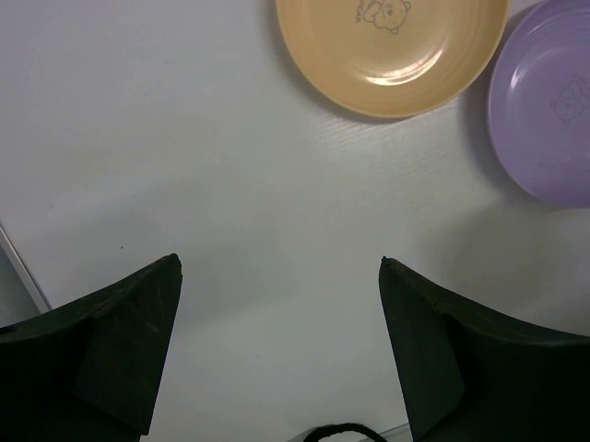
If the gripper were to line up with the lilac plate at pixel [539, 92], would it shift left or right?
right
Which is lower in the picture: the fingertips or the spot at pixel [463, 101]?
the fingertips
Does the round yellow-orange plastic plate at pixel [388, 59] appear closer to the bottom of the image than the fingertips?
no
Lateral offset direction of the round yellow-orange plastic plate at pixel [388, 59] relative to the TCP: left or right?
right
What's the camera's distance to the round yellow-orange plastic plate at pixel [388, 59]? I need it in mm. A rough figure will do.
325
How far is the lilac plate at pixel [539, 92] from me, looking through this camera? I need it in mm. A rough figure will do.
336
